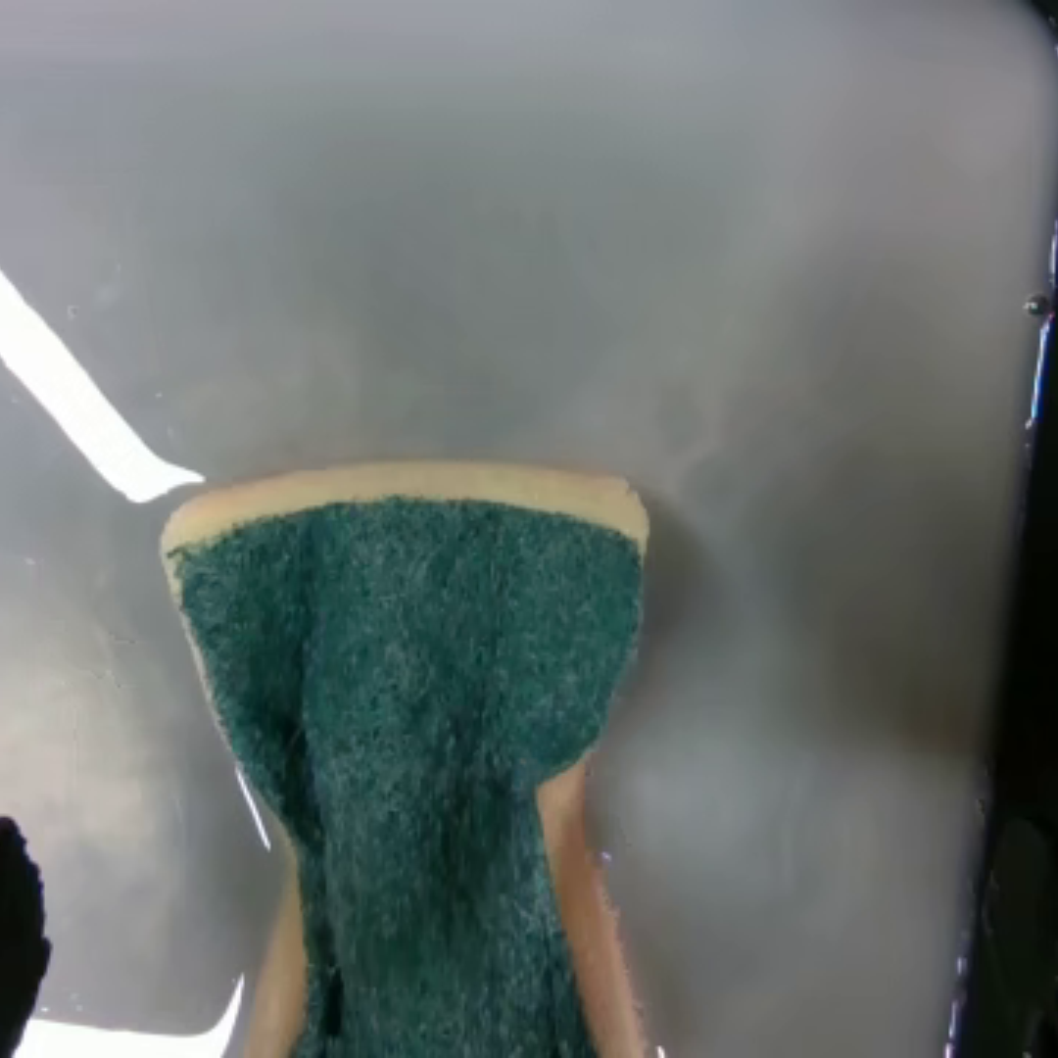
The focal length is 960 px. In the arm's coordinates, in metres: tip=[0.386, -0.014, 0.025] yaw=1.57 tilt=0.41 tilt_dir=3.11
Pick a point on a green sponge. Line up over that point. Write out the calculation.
Green sponge: pixel (427, 706)
Going straight down, the gripper lands at: (506, 827)
Gap right in the image ≈ -0.009 m
Gap up in the image ≈ 0.014 m
Image right, in the arm's axes = (cos(yaw), sin(yaw)) = (cos(1.57), sin(1.57)) = (0.001, 1.000)
Image up, in the arm's axes = (-sin(yaw), cos(yaw)) = (-1.000, 0.001)
Move = gap right * image right + gap up * image up = -0.009 * (0.001, 1.000) + 0.014 * (-1.000, 0.001) = (-0.014, -0.009) m
Target = tip + move = (0.386, -0.014) + (-0.014, -0.009) = (0.372, -0.023) m
Distance to move = sqrt((-0.014)^2 + (-0.009)^2) = 0.017 m
Already lined up (within 0.02 m)? 0.017 < 0.02, so yes
